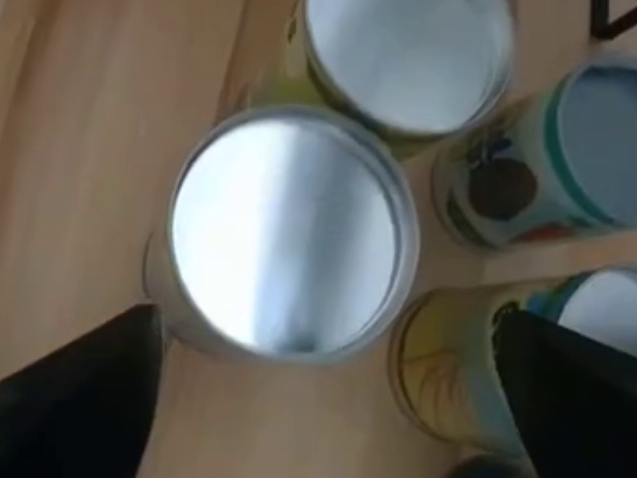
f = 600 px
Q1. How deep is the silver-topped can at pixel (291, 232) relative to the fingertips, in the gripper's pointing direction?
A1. 0.050 metres

